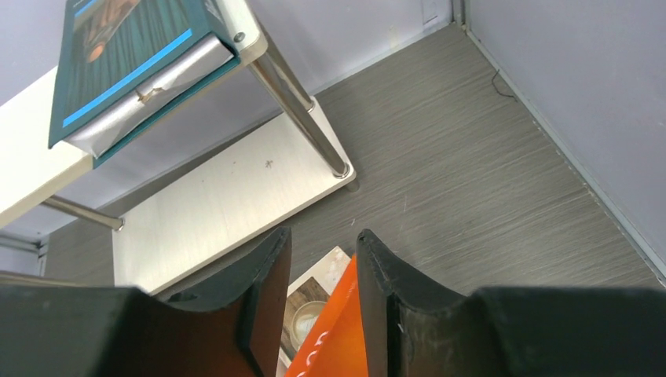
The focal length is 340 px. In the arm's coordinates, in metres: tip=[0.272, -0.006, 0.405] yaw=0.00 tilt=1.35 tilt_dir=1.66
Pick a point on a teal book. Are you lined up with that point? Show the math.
Teal book: at (146, 50)
Going straight down, the gripper lands at: (428, 320)
Error right in the picture ≈ -0.162 m
Error up in the picture ≈ 0.183 m
Picture right, in the arm's axes = (cos(yaw), sin(yaw)) = (cos(0.00), sin(0.00)) = (1.000, 0.000)
Picture up, in the arm's axes = (-sin(yaw), cos(yaw)) = (0.000, 1.000)
Move = error right * picture right + error up * picture up = -0.162 * (1.000, 0.000) + 0.183 * (0.000, 1.000) = (-0.162, 0.183) m
Target = tip + move = (0.272, -0.006) + (-0.162, 0.183) = (0.110, 0.177) m
Distance to move = sqrt((-0.162)^2 + 0.183^2) = 0.244 m
Lined up (within 0.02 m)? 0.244 >= 0.02, so no
